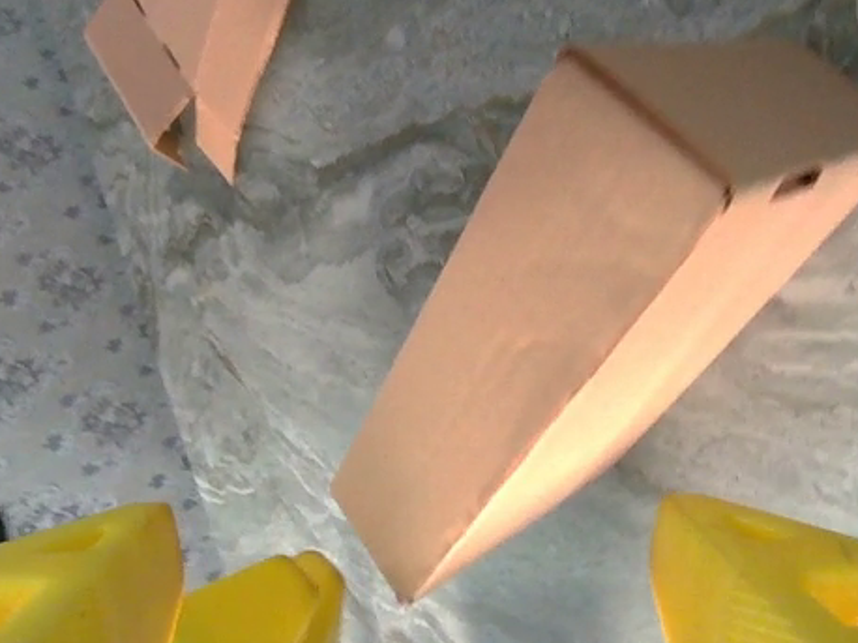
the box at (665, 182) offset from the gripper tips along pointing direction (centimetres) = 4
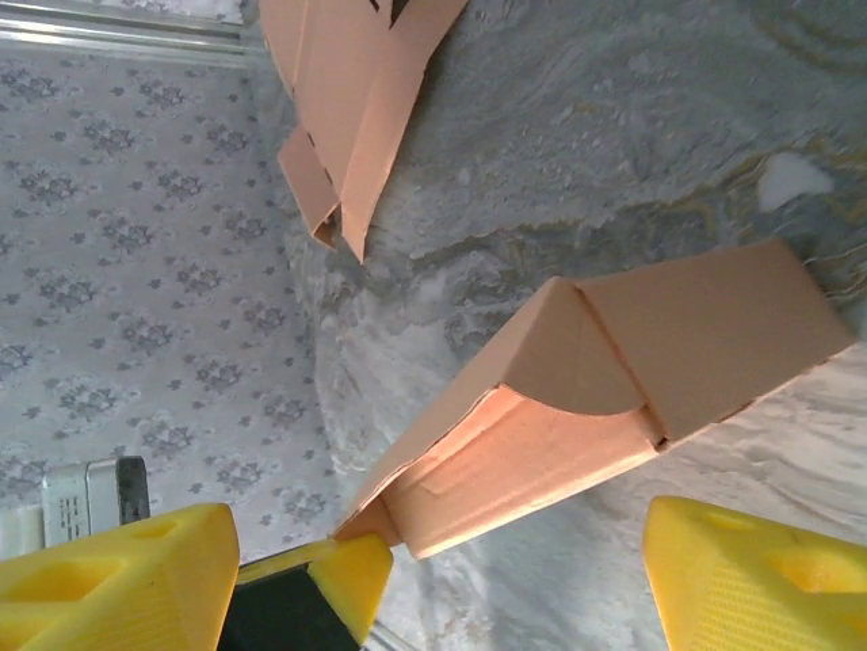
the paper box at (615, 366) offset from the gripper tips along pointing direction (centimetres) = 3
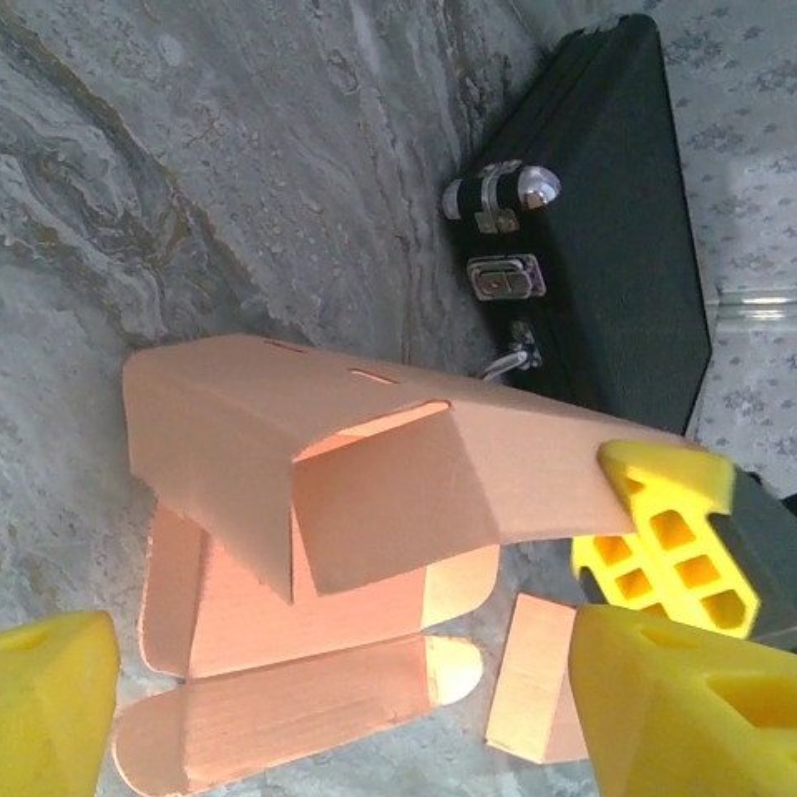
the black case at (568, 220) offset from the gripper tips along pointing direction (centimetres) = 27
